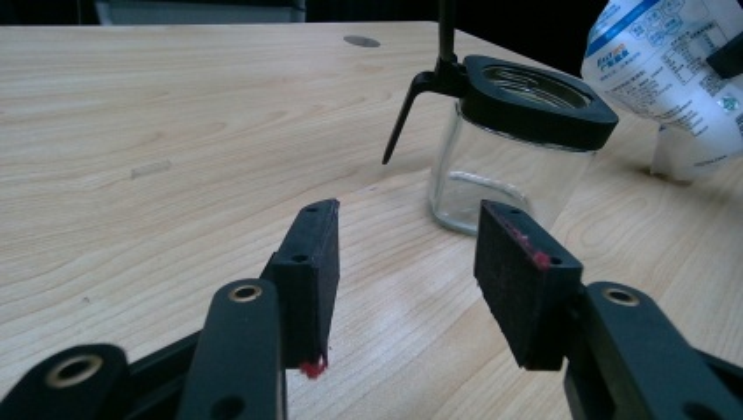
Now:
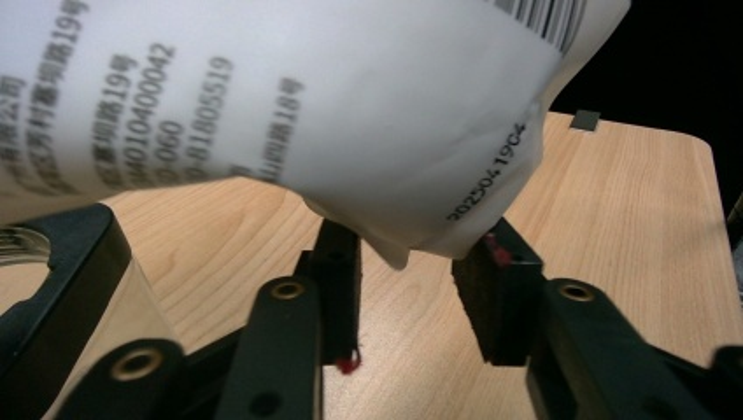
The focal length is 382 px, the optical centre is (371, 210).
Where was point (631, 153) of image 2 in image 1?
out of view
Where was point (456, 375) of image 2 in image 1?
[680, 244]
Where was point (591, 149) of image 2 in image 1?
out of view
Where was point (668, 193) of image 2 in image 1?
out of view
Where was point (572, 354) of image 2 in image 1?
on the gripper
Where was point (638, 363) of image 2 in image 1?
on the gripper
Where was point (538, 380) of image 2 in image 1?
on the gripper
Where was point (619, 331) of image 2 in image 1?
on the gripper
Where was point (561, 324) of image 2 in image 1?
on the gripper
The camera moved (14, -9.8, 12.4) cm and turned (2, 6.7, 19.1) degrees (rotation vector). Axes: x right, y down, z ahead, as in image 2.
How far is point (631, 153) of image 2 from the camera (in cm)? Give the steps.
Match in image 1: out of view, so can't triangulate
Estimated depth ≈ 29.9 cm
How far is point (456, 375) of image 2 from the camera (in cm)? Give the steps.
Match in image 1: (680, 244)
Lens distortion: small
Corrected for the turn = (680, 244) rotated by (-2, -6.7, -19.1) degrees = (609, 166)
Parallax in y = 166 - 375 = -209 px
Pixels from centre = 166 - 210 = -44 px
Depth = (focal length · move down - pixels from centre · move ahead) / parallax = (382 · (-9.8) - (-44) · 12.4) / (-209) = (-3743.6 - (-545.6)) / (-209) = -3198 / (-209) = 15.3 cm
